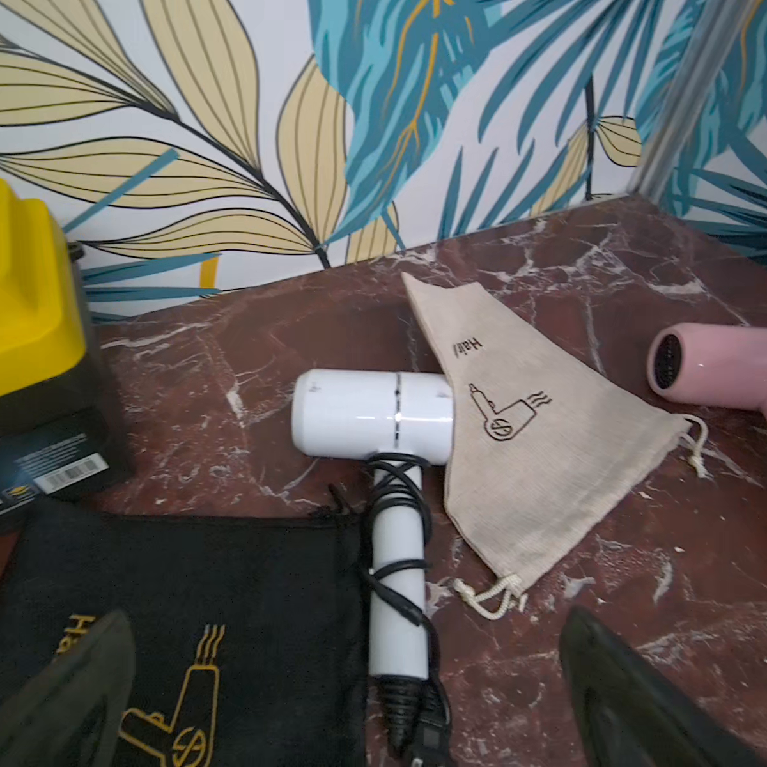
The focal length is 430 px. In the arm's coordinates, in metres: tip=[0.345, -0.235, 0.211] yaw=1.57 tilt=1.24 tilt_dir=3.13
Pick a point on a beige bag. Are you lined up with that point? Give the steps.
Beige bag: pixel (557, 440)
Where the gripper would land if it went straight down: (338, 745)
Error right in the picture ≈ 0.186 m
Error up in the picture ≈ 0.190 m
Picture right, in the arm's axes = (cos(yaw), sin(yaw)) = (cos(1.57), sin(1.57)) = (0.001, 1.000)
Picture up, in the arm's axes = (-sin(yaw), cos(yaw)) = (-1.000, 0.001)
Move = error right × picture right + error up × picture up = 0.186 × (0.001, 1.000) + 0.190 × (-1.000, 0.001) = (-0.190, 0.186) m
Target = tip + move = (0.345, -0.235) + (-0.190, 0.186) = (0.155, -0.049) m
Length of the move = √((-0.190)² + 0.186²) = 0.266 m
Lined up (within 0.02 m)? 0.266 ≥ 0.02, so no
